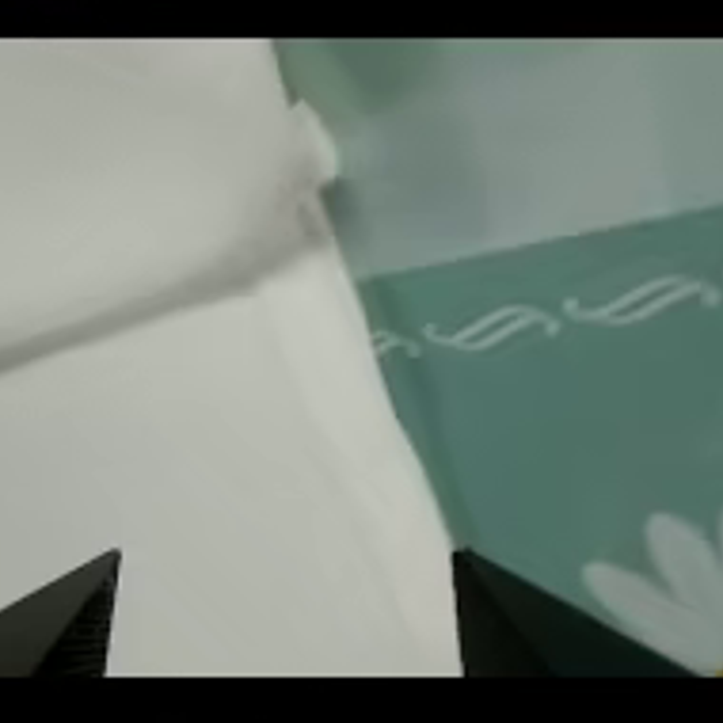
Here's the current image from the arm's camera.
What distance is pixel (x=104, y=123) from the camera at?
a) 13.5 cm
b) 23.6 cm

b)

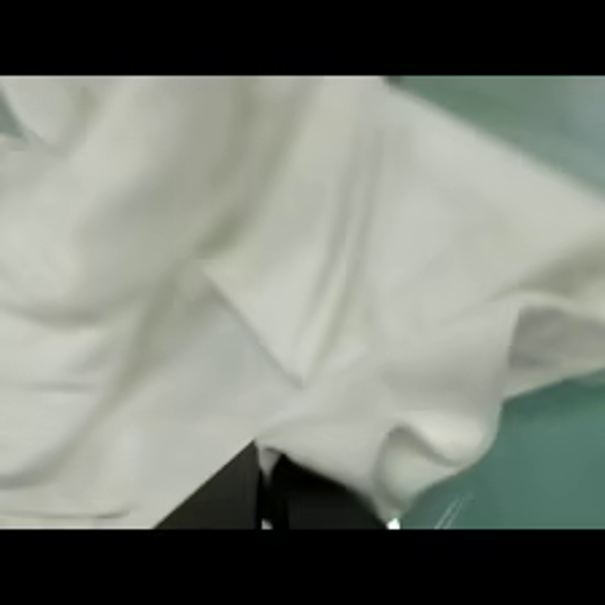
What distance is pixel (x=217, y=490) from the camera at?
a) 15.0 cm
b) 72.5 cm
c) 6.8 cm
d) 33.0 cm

a)

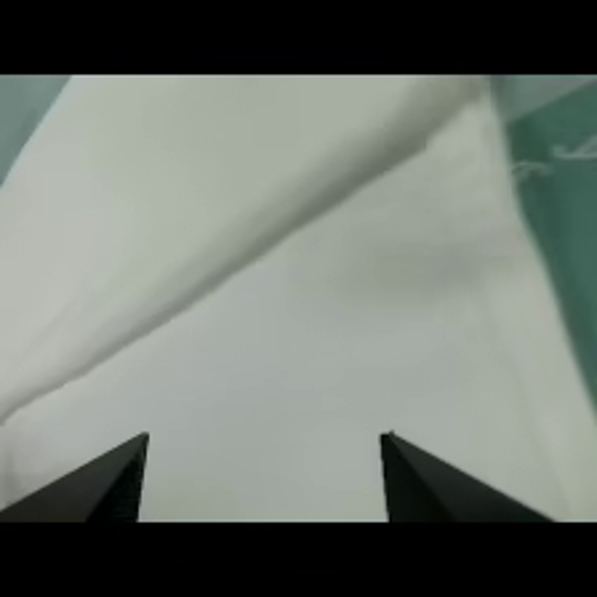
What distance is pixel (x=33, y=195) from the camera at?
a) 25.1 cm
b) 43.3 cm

b)

